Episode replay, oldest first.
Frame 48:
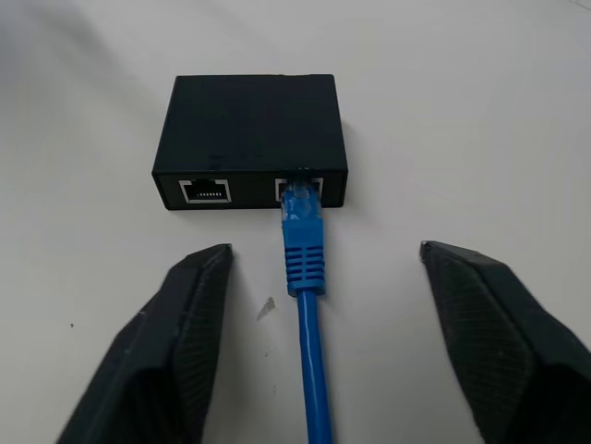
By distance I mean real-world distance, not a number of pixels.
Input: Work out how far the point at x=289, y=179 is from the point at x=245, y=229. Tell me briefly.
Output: Straight line: 2.2 centimeters.
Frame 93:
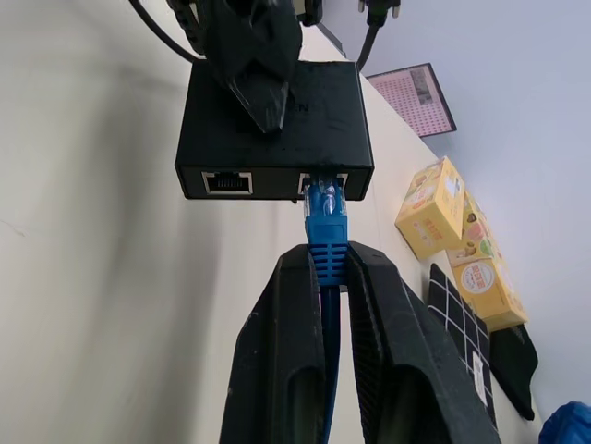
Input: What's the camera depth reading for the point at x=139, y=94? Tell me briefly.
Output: About 25.1 centimeters.
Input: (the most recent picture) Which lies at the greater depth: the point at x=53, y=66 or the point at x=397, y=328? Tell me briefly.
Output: Looks like the point at x=53, y=66.
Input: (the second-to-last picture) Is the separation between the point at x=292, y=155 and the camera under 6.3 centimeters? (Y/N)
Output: N.
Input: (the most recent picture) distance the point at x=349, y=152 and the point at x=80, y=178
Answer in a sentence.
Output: I'd say 14.9 centimeters.
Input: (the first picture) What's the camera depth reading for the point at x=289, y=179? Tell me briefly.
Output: Estimated at 10.9 centimeters.
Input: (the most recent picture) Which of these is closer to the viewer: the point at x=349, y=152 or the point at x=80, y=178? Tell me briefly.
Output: The point at x=349, y=152, I think.
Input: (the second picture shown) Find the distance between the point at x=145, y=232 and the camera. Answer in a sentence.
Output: The camera is 20.4 centimeters from the point at x=145, y=232.
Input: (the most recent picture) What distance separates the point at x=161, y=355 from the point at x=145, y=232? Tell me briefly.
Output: About 6.7 centimeters apart.
